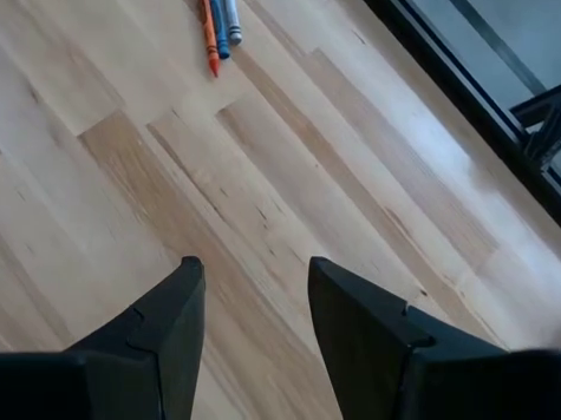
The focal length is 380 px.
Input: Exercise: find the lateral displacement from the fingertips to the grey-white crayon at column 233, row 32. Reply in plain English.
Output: The left/right gap between the gripper fingers and the grey-white crayon at column 233, row 32 measures 0.5 cm to the left.
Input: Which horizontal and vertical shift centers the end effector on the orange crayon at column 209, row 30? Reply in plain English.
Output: Before approaching the orange crayon at column 209, row 30, the arm must first move 2.4 cm to the left and 8.1 cm up.
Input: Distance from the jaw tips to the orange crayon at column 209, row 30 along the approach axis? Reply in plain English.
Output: Only counting the approach direction, the orange crayon at column 209, row 30 is forward of the fingertip plane by 23.1 cm.
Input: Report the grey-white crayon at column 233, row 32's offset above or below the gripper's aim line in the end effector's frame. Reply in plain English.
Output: In the eye-in-hand camera, the up/down gap between the gripper's aim and the grey-white crayon at column 233, row 32 is 8.0 cm up.
